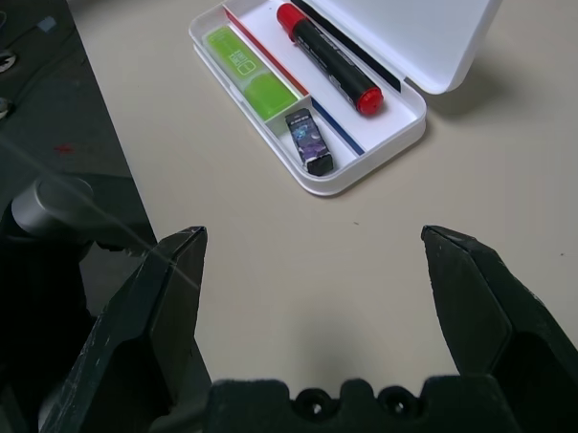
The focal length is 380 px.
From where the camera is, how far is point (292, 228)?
209mm

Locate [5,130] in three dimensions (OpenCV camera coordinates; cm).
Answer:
(-122.8, -37.3, 159.1)

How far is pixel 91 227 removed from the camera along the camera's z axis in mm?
420

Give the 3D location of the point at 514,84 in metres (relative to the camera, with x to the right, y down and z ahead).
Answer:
(0.133, -0.078, 0.221)

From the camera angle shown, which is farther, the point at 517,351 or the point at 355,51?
the point at 355,51

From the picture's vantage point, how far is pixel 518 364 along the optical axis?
77 mm

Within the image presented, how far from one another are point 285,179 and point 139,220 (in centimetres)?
30.1

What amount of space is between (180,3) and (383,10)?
0.199 m

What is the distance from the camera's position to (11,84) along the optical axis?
5.732 ft

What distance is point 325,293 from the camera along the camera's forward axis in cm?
18.8

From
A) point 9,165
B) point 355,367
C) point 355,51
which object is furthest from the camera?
point 9,165

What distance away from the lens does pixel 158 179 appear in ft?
0.806

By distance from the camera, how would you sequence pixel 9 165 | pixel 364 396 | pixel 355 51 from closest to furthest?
1. pixel 364 396
2. pixel 355 51
3. pixel 9 165

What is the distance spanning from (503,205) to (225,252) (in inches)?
5.84

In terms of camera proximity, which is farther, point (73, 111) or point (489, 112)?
point (73, 111)

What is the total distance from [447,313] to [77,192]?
1.412 ft

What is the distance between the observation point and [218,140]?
9.84 inches

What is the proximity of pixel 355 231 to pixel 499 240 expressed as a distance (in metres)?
0.069

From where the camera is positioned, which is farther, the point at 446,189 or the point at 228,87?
the point at 228,87

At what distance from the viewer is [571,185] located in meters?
0.186

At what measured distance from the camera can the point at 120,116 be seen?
0.282m

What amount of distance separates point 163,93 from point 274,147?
11.3cm

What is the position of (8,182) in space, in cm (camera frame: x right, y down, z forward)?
(-109.7, -13.5, 143.5)
